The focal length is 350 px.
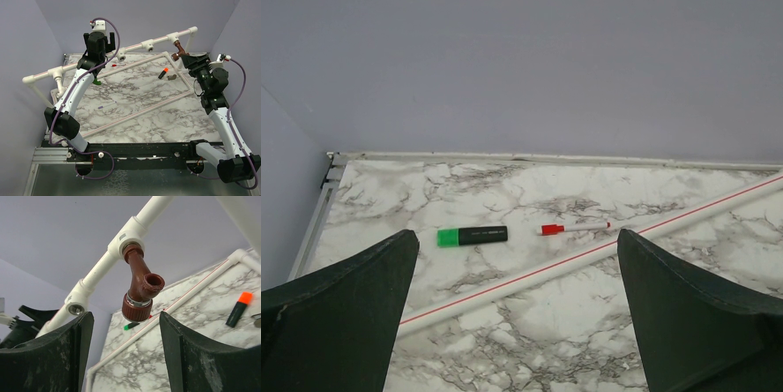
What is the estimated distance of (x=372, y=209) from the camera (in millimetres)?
563

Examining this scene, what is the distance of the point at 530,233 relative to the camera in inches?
20.85

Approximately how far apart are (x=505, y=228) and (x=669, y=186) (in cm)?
27.6

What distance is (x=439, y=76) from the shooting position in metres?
0.47

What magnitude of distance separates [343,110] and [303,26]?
144 millimetres

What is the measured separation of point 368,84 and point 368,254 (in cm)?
44.9

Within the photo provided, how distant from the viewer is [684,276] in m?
0.09

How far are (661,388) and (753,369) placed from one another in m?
0.05

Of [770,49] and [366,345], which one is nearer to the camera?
[366,345]

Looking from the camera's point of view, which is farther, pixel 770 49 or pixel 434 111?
pixel 434 111

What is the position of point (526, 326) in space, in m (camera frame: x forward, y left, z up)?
(0.465, -0.005, -0.175)

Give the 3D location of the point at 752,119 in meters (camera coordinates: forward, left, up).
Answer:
(0.493, -0.339, 0.114)

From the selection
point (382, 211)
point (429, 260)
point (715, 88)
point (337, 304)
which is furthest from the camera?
point (382, 211)

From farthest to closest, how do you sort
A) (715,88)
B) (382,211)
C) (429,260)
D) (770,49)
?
(382,211) > (429,260) > (715,88) > (770,49)

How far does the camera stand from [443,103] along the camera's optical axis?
20.23 inches

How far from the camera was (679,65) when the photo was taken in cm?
42.5

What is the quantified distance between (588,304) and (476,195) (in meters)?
0.24

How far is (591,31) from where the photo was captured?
0.40 meters

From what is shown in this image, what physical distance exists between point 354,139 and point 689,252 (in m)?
0.57

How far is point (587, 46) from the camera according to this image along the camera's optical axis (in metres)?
0.41

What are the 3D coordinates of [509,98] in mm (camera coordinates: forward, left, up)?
(496, 18, 140)

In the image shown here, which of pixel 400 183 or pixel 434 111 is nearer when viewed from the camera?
pixel 434 111

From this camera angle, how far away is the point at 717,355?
0.223 ft
